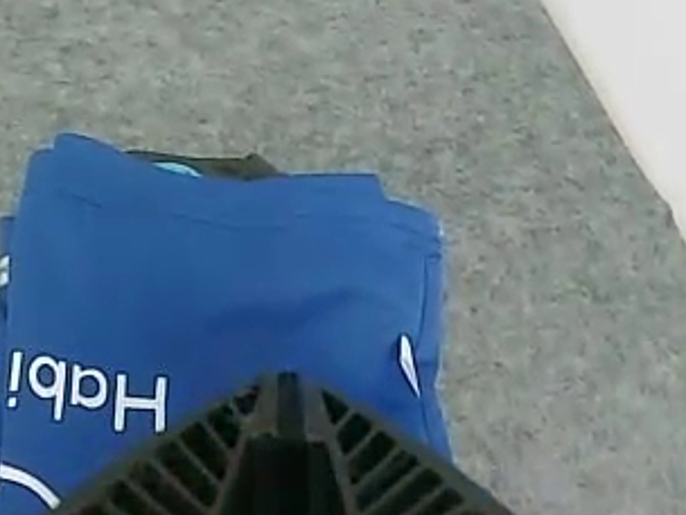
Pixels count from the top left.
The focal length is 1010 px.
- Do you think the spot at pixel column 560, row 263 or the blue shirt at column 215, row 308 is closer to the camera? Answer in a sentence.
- Comparing the spot at pixel column 560, row 263 and the blue shirt at column 215, row 308, the smaller distance from the camera belongs to the blue shirt at column 215, row 308.
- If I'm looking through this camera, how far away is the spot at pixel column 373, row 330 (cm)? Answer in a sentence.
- The distance between the lens and the spot at pixel column 373, row 330 is 36.9 cm.
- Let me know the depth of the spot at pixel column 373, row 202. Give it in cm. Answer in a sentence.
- The camera is separated from the spot at pixel column 373, row 202 by 38.8 cm.
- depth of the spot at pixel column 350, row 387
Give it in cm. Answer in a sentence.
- The depth of the spot at pixel column 350, row 387 is 36.3 cm.
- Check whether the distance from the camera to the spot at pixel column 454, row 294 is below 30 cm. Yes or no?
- no
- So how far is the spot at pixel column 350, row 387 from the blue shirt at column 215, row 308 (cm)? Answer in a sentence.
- The distance separating the spot at pixel column 350, row 387 and the blue shirt at column 215, row 308 is roughly 5.6 cm.
